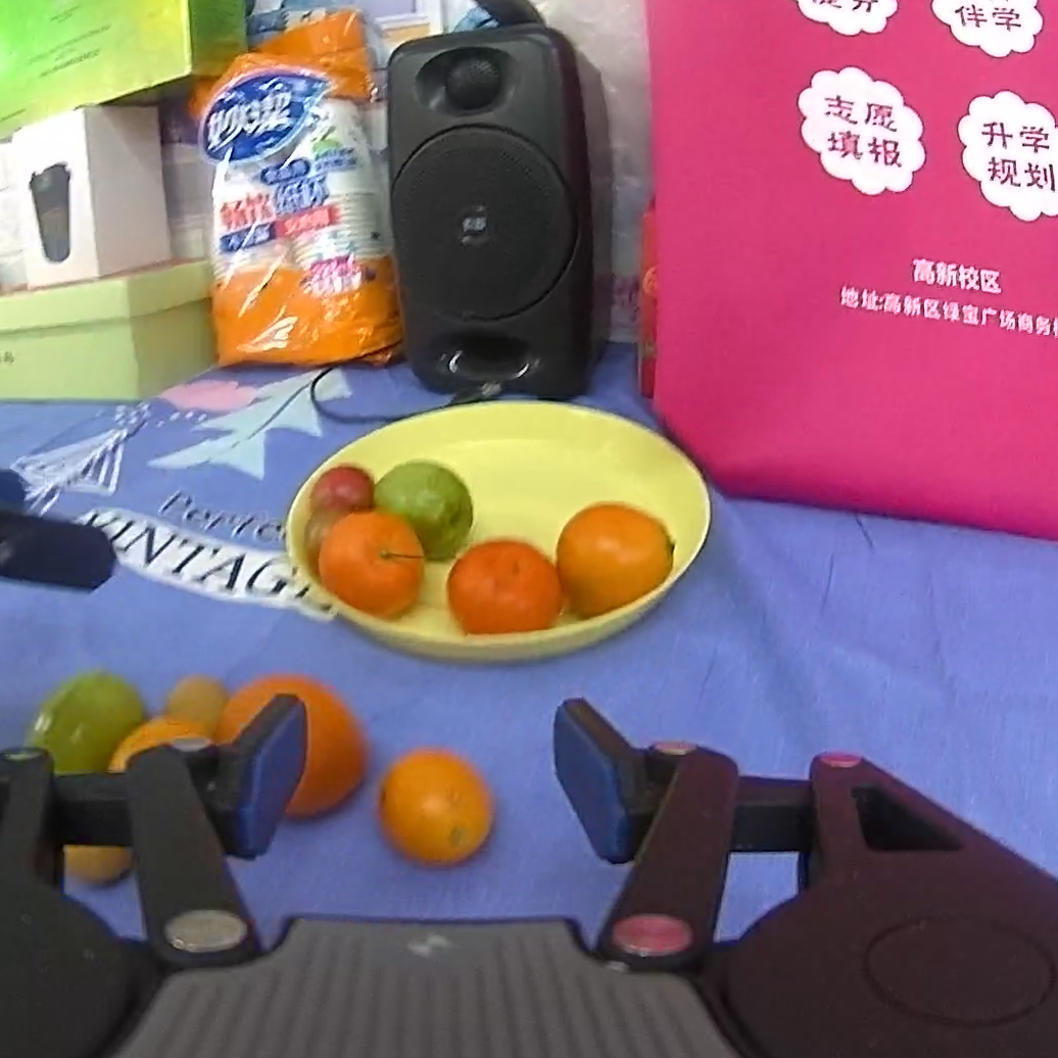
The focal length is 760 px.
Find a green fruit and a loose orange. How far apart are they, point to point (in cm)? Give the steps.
Green fruit: pixel (427, 509), depth ≈ 31.1 cm
Loose orange: pixel (435, 808), depth ≈ 19.0 cm
Gap across the image ≈ 8.1 cm
Depth gap = 31.1 - 19.0 = 12.1 cm
Straight-line distance = √(gap across the image² + depth gap²) = √(8.1² + 12.1²) = 14.6 cm
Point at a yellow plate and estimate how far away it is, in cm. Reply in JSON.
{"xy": [665, 476], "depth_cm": 34.9}
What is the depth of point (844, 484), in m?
0.32
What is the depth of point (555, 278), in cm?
42.5
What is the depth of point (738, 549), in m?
0.31
